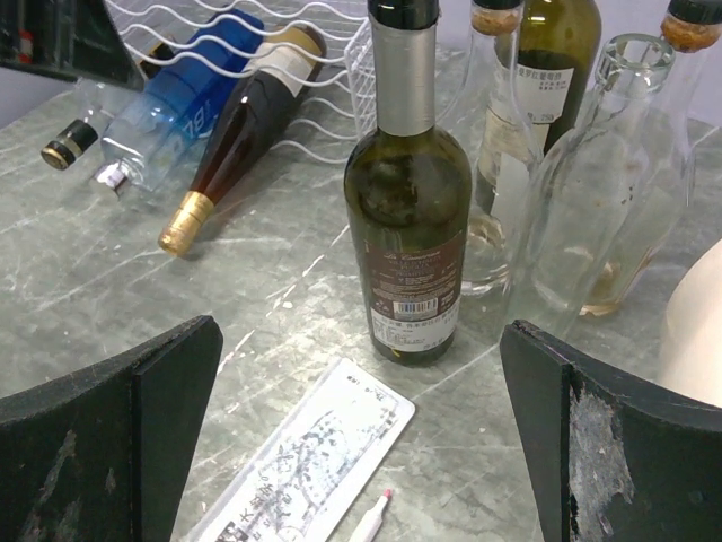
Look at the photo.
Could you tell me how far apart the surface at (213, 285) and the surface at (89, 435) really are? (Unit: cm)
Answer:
40.2
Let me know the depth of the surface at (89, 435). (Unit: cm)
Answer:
8.6
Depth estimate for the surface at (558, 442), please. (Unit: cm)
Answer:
10.0
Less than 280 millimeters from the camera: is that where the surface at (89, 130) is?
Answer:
No.
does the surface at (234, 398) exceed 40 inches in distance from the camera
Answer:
No.
